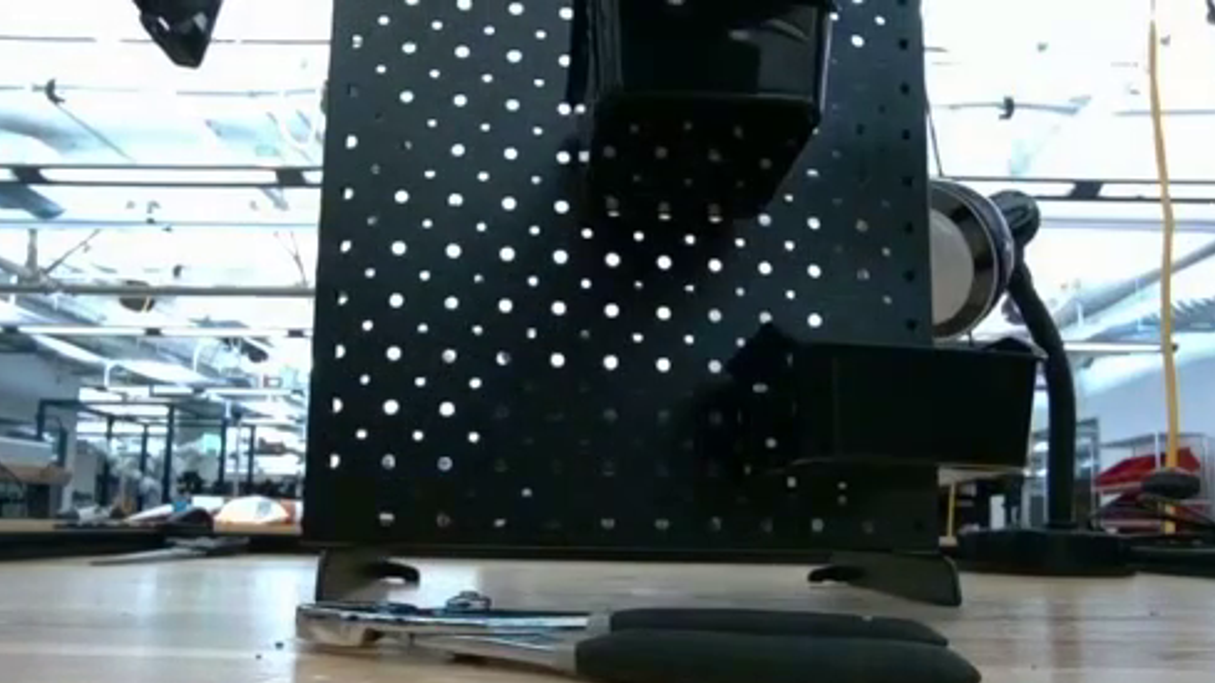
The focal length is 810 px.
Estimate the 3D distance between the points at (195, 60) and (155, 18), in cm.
3.1
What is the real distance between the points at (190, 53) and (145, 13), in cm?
2.8
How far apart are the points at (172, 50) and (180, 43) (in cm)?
1.3
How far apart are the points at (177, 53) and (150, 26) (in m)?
0.023
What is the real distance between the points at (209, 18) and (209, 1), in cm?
1.4
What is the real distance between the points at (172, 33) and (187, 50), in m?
0.015
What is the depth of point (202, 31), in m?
0.486
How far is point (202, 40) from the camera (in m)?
0.486
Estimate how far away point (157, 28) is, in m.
0.454
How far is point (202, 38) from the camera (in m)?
0.486
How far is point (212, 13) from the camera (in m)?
0.487
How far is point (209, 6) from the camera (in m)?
0.487
